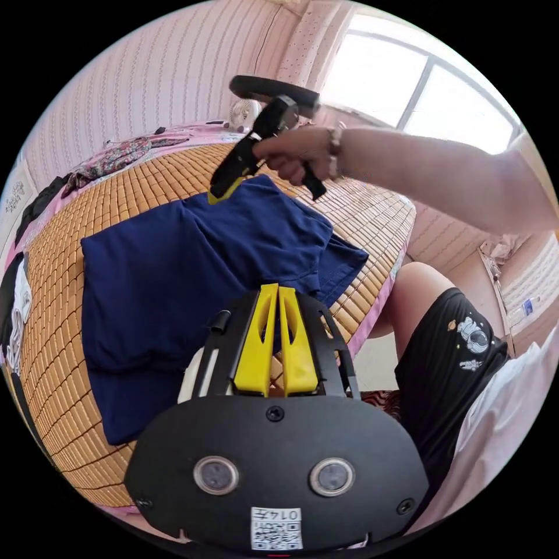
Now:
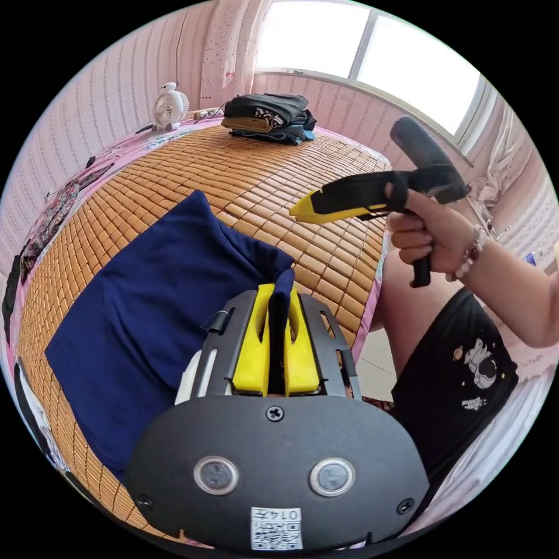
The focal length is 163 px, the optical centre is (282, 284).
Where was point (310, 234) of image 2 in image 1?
[348, 232]
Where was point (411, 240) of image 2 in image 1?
moved
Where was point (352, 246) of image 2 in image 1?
[376, 250]
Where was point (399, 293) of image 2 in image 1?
[406, 290]
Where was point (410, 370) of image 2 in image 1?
[412, 343]
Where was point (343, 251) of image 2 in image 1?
[370, 250]
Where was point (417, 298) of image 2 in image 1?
[419, 293]
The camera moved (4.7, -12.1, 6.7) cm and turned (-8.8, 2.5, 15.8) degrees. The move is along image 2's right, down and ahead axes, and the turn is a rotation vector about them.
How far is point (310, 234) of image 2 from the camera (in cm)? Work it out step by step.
In image 1: (348, 232)
Lens distortion: too large to triangulate
Depth ≈ 25.7 cm
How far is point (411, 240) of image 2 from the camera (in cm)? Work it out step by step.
In image 1: it moved, so can't triangulate
Depth ≈ 13.4 cm
